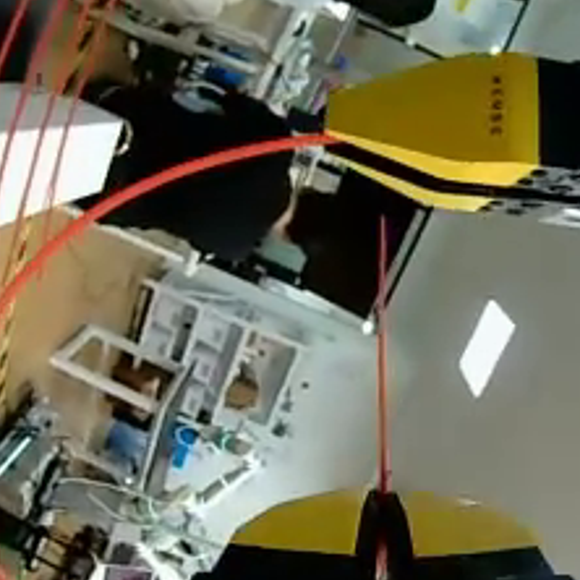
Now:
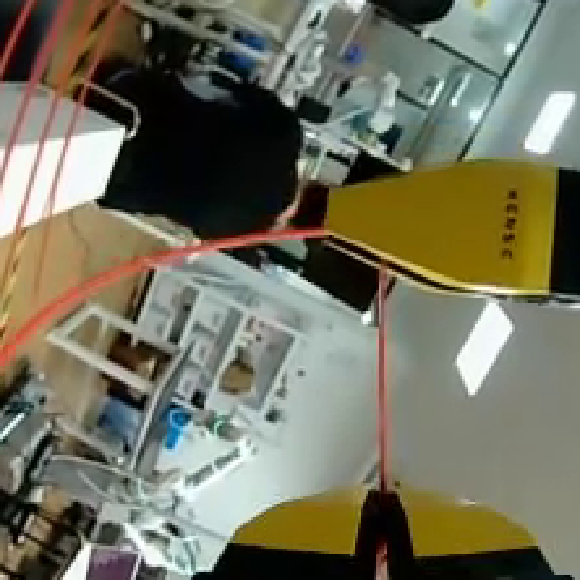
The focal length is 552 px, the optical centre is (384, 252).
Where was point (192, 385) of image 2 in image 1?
[196, 403]
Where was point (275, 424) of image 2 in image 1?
[282, 438]
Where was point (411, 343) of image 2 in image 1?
[413, 350]
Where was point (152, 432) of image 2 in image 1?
[160, 450]
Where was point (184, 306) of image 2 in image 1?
[184, 325]
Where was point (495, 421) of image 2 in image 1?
[500, 428]
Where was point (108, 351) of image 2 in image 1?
[111, 372]
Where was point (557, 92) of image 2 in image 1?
hidden
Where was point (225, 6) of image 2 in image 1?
[211, 20]
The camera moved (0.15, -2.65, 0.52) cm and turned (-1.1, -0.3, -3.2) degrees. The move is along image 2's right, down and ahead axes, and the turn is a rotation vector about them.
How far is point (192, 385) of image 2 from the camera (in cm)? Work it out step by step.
Same point in image 1: (196, 403)
Lens distortion: too large to triangulate
Depth ≈ 479.1 cm
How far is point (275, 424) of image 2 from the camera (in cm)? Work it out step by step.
Same point in image 1: (282, 438)
Lens distortion: too large to triangulate
Depth ≈ 501.4 cm
